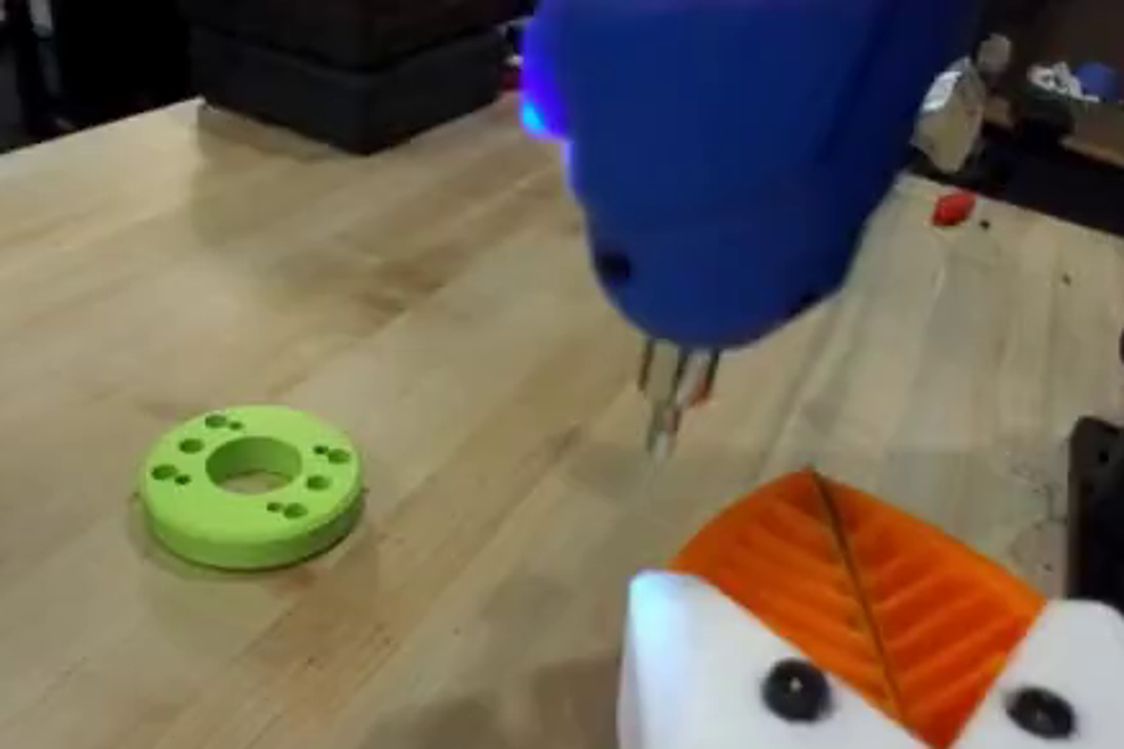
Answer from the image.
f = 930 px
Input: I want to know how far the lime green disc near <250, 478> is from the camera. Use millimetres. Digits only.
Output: 410
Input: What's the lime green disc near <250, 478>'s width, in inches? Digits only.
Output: 3.4
